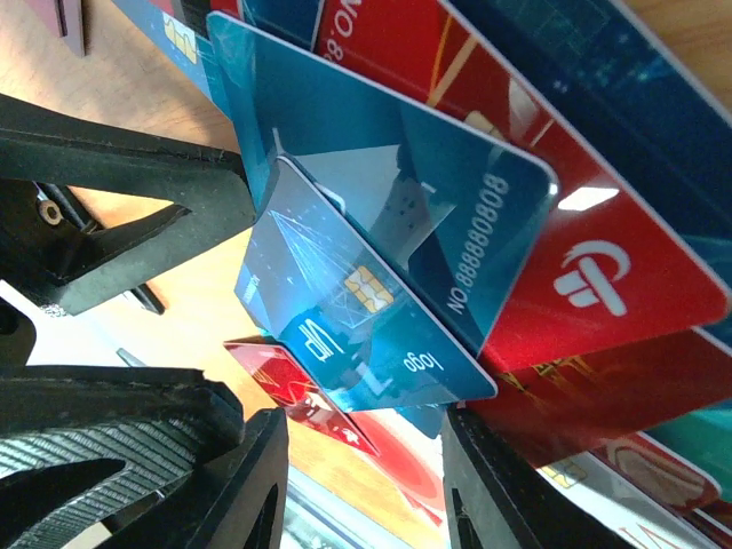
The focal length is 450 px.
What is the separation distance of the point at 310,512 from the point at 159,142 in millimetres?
410

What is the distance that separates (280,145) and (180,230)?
4.2cm

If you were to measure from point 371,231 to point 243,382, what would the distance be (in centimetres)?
19.7

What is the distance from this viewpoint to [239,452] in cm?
7.2

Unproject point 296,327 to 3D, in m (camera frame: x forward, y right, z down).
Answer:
(0.118, -0.017, 0.015)

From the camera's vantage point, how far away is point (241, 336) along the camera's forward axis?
18.5 centimetres

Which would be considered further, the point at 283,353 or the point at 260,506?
the point at 283,353

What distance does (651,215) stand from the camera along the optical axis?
1.63 inches

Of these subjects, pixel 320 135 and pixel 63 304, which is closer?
pixel 320 135

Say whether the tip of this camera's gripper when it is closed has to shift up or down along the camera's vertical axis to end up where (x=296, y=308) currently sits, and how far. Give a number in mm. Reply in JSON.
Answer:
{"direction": "up", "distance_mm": 25}

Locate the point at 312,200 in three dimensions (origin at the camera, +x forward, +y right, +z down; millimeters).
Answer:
(77, -9, -12)

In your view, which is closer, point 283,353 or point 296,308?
point 296,308

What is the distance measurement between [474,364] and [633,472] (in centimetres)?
2.9

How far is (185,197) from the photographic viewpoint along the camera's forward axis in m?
0.094

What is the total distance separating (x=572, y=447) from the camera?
0.074 meters

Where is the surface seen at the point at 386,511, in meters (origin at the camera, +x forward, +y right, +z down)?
(0.234, 0.012, 0.126)

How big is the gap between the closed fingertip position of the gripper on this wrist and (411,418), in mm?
20

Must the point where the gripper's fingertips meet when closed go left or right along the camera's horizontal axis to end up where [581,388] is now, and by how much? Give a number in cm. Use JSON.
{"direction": "right", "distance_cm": 3.0}

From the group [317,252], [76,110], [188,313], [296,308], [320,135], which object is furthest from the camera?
[188,313]

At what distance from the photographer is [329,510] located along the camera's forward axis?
1.170 ft

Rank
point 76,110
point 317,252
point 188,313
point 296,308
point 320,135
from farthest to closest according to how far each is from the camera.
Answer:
point 188,313 > point 76,110 > point 296,308 > point 317,252 > point 320,135

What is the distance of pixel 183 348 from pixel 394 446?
0.203m

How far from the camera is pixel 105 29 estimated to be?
0.093 metres

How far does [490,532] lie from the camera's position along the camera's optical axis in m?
0.065

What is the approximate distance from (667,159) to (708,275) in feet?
0.039

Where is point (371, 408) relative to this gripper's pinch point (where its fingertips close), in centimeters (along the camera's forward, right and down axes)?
(2.3, 0.2, 0.3)

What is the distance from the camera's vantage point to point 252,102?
7.1 cm
